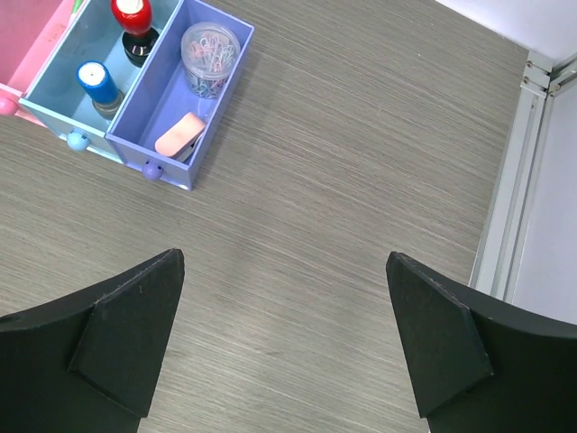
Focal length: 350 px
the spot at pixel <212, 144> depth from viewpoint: 15.6 inches
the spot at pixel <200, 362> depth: 13.7 inches
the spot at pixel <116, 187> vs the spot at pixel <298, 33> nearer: The spot at pixel <116, 187>
